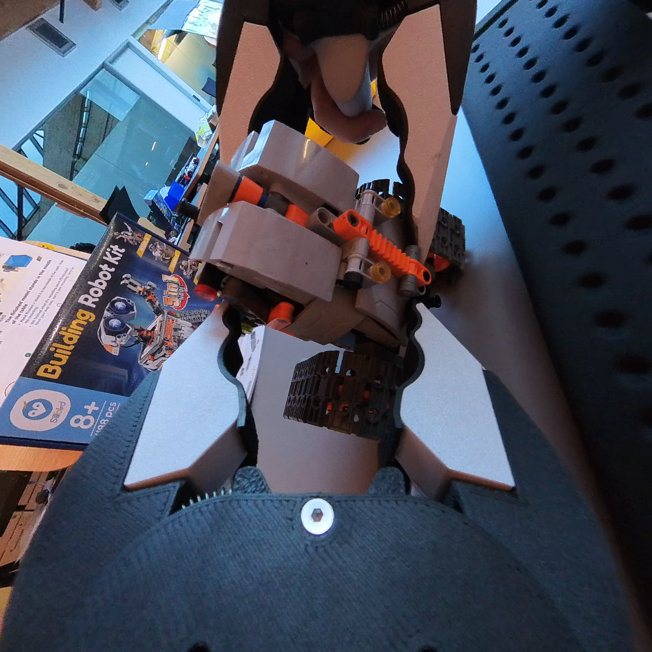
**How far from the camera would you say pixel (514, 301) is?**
173 millimeters

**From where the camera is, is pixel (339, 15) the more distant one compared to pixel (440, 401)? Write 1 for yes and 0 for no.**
1

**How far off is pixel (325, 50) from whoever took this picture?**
137 millimeters

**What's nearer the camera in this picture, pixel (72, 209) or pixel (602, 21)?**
pixel (602, 21)

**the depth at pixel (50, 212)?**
3606 millimeters

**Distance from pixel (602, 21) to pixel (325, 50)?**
193 millimeters

